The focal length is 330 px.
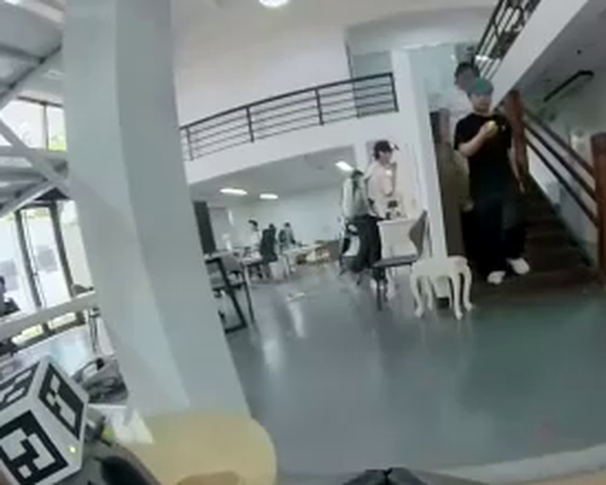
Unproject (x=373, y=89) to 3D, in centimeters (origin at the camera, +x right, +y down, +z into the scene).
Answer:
(119.9, -291.0, 607.0)

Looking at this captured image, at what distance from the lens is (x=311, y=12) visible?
597.4cm

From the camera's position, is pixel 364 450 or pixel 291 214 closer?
pixel 364 450

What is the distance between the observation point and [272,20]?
6136mm

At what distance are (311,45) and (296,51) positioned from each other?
30.8cm

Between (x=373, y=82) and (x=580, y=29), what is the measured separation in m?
4.166

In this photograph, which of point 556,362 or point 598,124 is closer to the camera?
point 556,362

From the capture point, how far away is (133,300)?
34.26 inches

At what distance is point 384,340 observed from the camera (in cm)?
208.5

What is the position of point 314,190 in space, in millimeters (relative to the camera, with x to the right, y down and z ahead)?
(202, -1035, 6806)

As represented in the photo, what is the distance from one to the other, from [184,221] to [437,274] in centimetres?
187.6

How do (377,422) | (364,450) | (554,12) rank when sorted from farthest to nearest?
(554,12)
(377,422)
(364,450)

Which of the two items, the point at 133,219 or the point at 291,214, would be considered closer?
the point at 133,219

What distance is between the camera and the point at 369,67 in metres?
6.282

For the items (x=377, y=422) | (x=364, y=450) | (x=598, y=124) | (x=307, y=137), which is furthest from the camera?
(x=307, y=137)

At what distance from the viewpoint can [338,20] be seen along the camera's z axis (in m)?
5.940

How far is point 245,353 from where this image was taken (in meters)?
2.445

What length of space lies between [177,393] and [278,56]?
261.45 inches

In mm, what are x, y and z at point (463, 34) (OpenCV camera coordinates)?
(2892, -4288, 5736)

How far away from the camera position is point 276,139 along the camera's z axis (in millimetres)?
6346

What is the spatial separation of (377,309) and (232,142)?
15.976 ft

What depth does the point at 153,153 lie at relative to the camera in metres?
0.942

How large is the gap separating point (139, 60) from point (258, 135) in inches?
225.38
